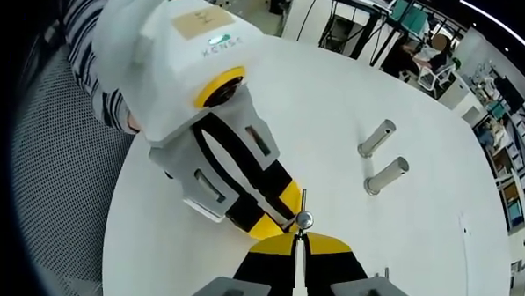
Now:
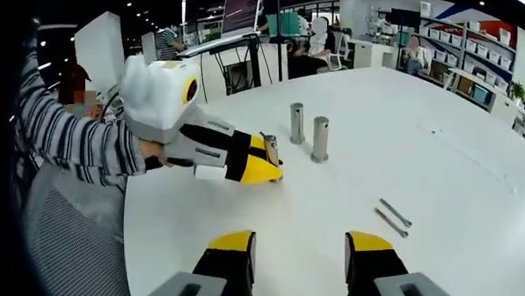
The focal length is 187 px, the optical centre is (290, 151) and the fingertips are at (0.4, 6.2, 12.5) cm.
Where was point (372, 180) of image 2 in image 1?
[394, 245]
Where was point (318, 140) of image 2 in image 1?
[383, 175]
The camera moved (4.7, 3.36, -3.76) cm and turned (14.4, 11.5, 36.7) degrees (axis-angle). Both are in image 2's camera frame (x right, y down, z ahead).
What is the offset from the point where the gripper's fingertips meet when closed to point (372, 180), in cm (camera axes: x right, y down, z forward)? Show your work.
In image 1: (394, 245)
Lens distortion: large, but it mostly cancels out here
Corrected for the turn = (394, 245) rotated by (-14.4, -11.5, -36.7) degrees = (408, 219)
Shift in y = 219 − 180 = 39 px
Pixels from centre = 219 − 151 = 68 px
Depth = (focal length × move down − pixels from centre × move ahead) ÷ shift = (187 × 3.36 − 68 × (-3.76)) ÷ 39 = (628.32 − (-255.68)) ÷ 39 = 884 ÷ 39 = 22.7 cm
Right of the camera ≈ 10.8 cm
Down from the camera ≈ 3.8 cm
Offset = (right, down, depth) − fingertips = (10.8, 3.8, 22.7) − (0.4, 6.2, 12.5) = (10.4, -2.4, 10.2) cm
If I closed now, would that point be between the fingertips? no
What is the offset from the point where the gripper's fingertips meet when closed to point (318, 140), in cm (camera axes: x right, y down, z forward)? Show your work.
In image 1: (383, 175)
Lens distortion: too large to triangulate
Estimated depth ≈ 25.1 cm
Right of the camera = (x − centre x) × depth ÷ focal length = (318 − 290) × 25.1 ÷ 187 = 3.8 cm
Down from the camera = (y − centre y) × depth ÷ focal length = (140 − 151) × 25.1 ÷ 187 = -1.5 cm
Offset = (right, down, depth) − fingertips = (3.8, -1.5, 25.1) − (0.4, 6.2, 12.5) = (3.4, -7.7, 12.6) cm
If I closed now, would that point be between the fingertips? no
